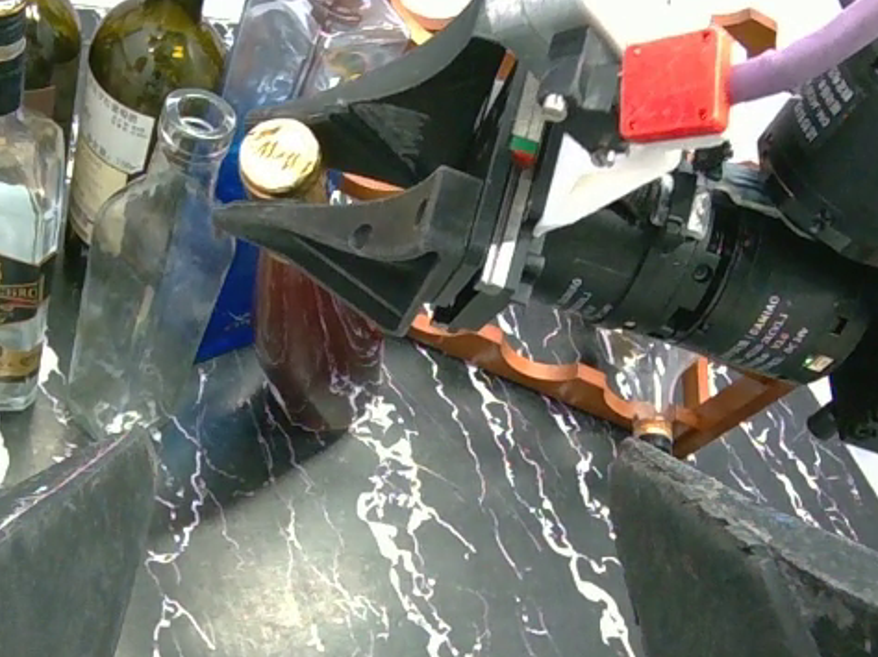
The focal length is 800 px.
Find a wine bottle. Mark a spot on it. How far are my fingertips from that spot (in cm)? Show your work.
Where the fingertips would meet: at (376, 445), depth ≈ 14.9 cm
Wine bottle: at (156, 54), depth ≈ 41.0 cm
Ahead = object depth − fingertip depth = 41.0 − 14.9 = 26.1 cm
Right of the fingertips ≈ -11.7 cm
Down from the fingertips ≈ -17.0 cm
Straight-line distance = √(ahead² + right² + down²) = √(26.1² + (-11.7)² + (-17.0)²) = 33.3 cm
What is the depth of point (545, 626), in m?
0.557
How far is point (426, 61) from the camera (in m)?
0.239
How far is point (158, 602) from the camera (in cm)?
46.5
